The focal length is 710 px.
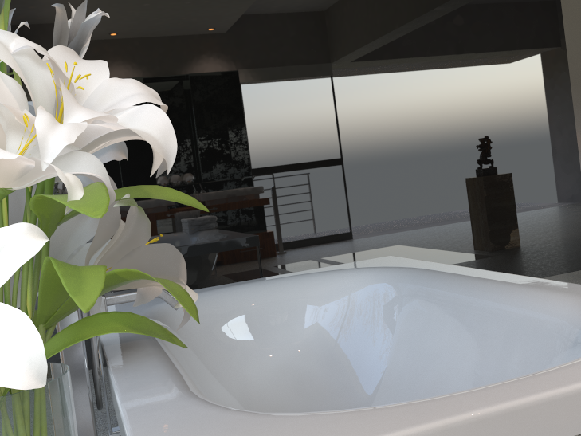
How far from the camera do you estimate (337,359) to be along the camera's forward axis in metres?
2.80

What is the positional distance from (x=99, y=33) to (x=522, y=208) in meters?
2.97

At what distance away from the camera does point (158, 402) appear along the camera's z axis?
4.72 ft

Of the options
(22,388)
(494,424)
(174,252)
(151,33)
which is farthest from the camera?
(151,33)

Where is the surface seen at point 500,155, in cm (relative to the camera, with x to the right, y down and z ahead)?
(143, -43, 477)

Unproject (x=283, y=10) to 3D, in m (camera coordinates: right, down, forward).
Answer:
(-0.04, -1.27, 4.28)

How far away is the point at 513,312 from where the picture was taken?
2.05 metres

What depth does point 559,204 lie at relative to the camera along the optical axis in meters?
4.92

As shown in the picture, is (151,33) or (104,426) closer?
(104,426)

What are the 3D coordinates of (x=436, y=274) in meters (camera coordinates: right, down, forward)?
(0.53, 0.21, 2.57)

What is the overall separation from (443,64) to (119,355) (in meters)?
3.37

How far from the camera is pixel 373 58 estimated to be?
4472mm

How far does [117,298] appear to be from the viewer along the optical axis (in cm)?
194

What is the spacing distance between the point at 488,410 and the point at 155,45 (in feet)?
11.1

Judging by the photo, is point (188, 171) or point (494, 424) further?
point (188, 171)

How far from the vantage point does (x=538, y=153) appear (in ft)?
16.0

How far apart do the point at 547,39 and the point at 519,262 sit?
1580 mm

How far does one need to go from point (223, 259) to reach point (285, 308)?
54.3 inches

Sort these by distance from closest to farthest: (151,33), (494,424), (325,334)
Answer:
(494,424) < (325,334) < (151,33)

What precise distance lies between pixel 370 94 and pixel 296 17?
68 centimetres

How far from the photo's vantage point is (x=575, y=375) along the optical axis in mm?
1255

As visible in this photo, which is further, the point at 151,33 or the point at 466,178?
the point at 466,178

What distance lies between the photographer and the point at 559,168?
16.1 feet
